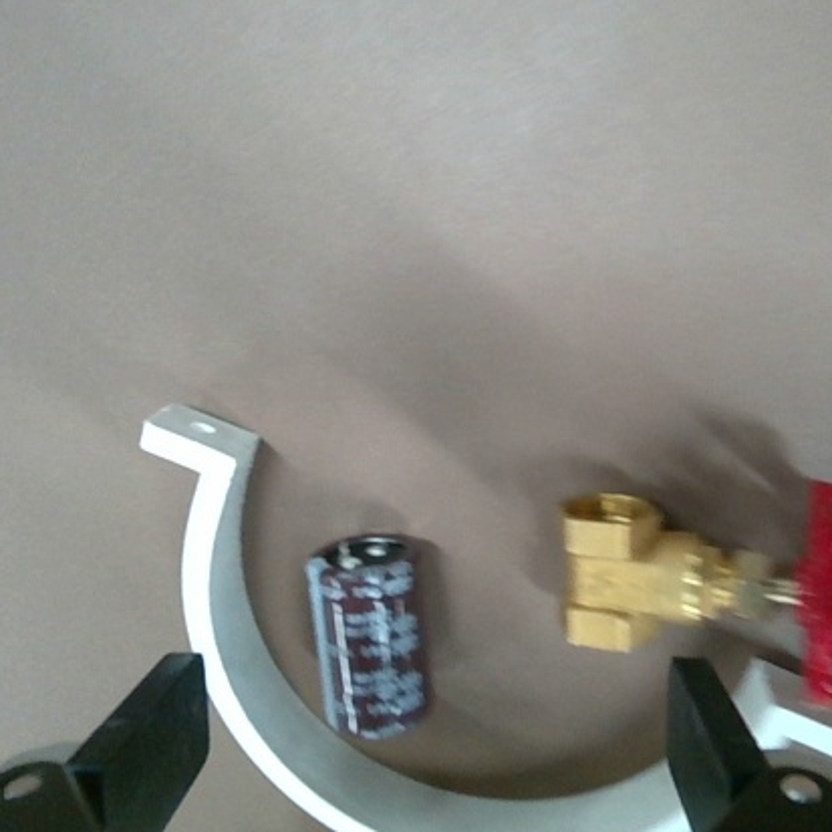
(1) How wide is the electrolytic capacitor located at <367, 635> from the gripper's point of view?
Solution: 1.1 inches wide.
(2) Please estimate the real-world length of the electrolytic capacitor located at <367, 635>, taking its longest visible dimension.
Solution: Best guess, 2.1 inches.
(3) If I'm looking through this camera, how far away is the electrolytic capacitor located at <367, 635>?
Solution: The camera is 7.9 inches from the electrolytic capacitor located at <367, 635>.
